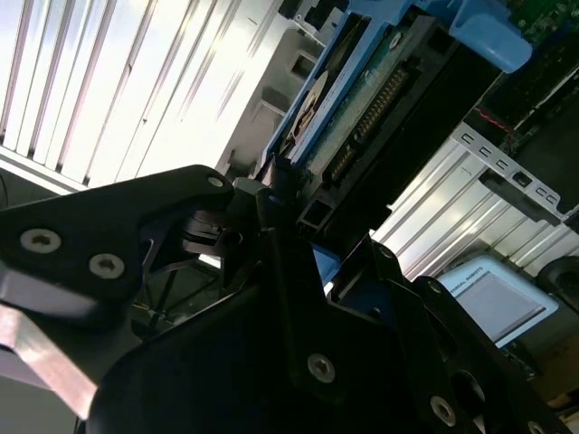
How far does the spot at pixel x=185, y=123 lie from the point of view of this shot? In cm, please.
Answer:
About 48.3 cm
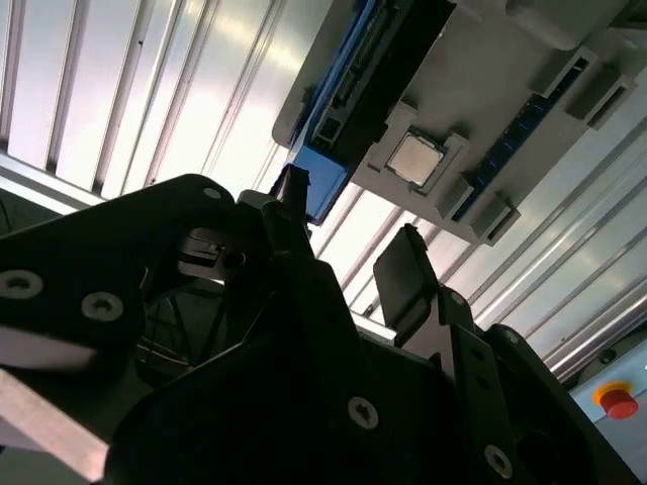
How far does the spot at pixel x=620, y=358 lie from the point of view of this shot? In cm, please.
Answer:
About 38.8 cm
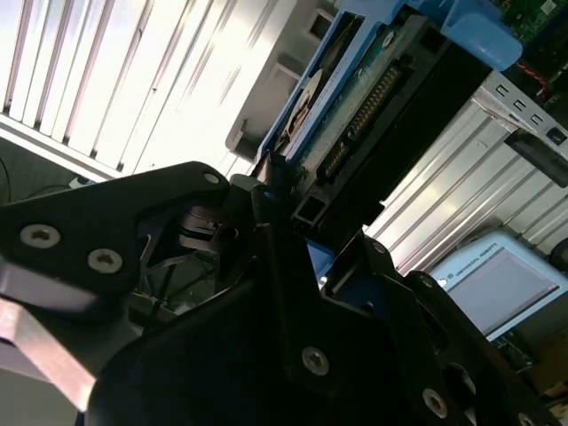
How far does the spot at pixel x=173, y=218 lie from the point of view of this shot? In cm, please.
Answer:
About 9.8 cm
